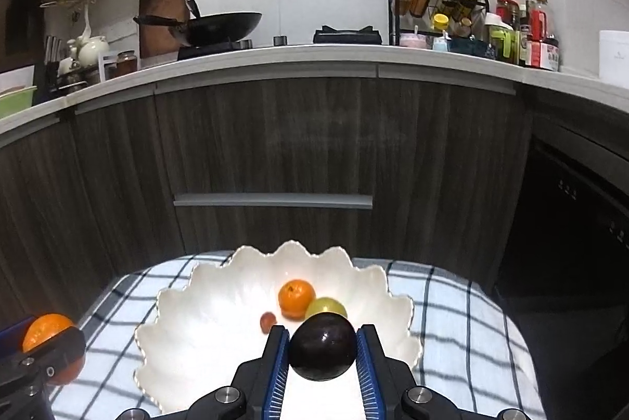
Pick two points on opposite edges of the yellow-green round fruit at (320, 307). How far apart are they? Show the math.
True span ≈ 4.1 cm
Opposite edges: (307, 308), (344, 307)
Span in the image = sqrt((344 - 307)^2 + (308 - 307)^2) = 37 px
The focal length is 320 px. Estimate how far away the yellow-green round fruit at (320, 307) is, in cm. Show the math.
Distance = focal length * true span / span in the image = 320 * 4.1 / 37 = 35.5 cm
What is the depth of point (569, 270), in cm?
51.0
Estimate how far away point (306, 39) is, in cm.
108.4
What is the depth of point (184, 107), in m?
0.739
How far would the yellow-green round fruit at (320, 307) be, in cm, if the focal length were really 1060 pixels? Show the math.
Distance = focal length * true span / span in the image = 1060 * 4.1 / 37 = 117.5 cm
